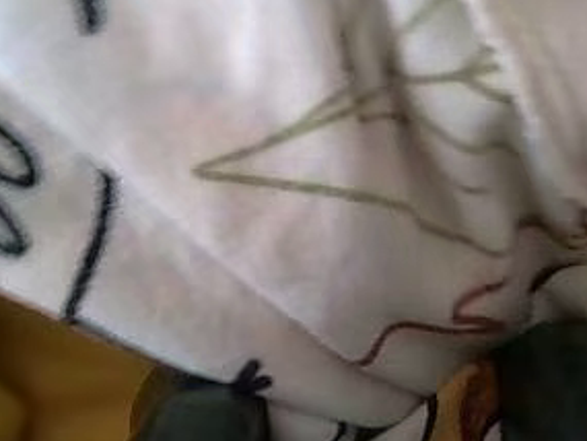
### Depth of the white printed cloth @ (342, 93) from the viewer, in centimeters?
7.2 centimeters

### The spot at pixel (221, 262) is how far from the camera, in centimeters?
7.6 centimeters

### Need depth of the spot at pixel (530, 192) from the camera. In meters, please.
0.080 meters

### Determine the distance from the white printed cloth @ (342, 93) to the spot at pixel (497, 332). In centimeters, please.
2.8 centimeters

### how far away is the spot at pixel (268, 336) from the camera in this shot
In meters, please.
0.083 meters

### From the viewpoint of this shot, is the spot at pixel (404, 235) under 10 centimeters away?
yes

